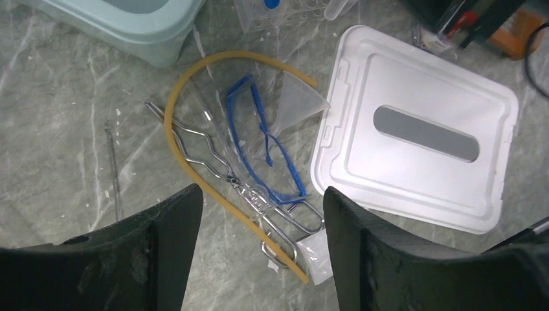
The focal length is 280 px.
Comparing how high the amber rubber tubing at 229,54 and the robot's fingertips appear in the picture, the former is higher.
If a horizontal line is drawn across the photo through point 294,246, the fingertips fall above it.
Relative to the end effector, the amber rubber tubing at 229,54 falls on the left.
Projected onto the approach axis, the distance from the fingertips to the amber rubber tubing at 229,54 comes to 19.6 cm.
